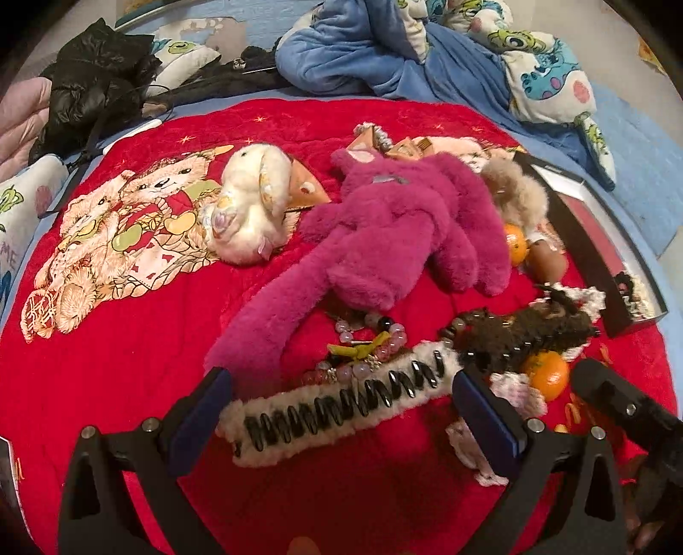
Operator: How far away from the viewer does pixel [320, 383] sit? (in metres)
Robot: 0.113 metres
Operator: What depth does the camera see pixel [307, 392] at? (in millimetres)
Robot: 108 millimetres
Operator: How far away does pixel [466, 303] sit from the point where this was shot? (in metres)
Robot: 0.176 metres
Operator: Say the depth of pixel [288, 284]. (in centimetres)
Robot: 14.4 centimetres
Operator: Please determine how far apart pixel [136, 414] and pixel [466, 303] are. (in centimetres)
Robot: 23.3 centimetres
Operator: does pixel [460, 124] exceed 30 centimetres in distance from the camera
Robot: Yep
